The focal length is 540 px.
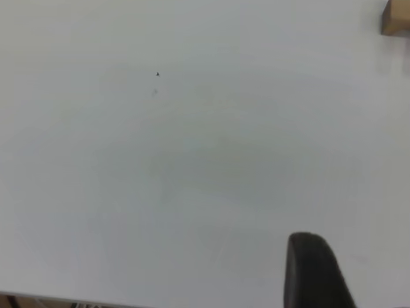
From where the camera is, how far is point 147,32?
576 mm

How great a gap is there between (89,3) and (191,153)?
0.705 feet

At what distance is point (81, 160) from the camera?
1.680 feet

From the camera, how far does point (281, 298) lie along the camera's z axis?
0.46 m

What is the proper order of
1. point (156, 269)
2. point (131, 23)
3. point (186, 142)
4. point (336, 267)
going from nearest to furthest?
1. point (336, 267)
2. point (156, 269)
3. point (186, 142)
4. point (131, 23)

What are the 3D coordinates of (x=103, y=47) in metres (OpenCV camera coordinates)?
(-0.108, -0.113, 0.568)

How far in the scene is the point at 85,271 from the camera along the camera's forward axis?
0.47 meters

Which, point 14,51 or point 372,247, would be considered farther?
point 14,51

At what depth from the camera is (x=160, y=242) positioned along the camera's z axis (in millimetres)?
478

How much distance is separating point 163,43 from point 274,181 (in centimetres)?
19.2

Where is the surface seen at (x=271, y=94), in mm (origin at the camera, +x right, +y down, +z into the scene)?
(66, -60, 542)

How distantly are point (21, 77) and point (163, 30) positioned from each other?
0.16m

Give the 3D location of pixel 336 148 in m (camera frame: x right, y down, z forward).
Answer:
(0.124, -0.005, 0.516)

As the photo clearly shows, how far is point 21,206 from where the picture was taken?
49.3 cm

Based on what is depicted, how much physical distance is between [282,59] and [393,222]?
0.19 metres

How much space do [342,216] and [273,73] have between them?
0.16 meters

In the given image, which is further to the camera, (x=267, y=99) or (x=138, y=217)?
(x=267, y=99)

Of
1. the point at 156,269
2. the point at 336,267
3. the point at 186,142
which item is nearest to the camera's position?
the point at 336,267

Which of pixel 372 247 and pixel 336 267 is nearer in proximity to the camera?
pixel 336 267

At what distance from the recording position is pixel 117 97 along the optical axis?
54.2 cm

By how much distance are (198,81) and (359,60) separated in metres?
0.17

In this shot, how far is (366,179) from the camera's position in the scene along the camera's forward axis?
0.50 metres

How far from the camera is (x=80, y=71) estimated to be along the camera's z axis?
21.89 inches
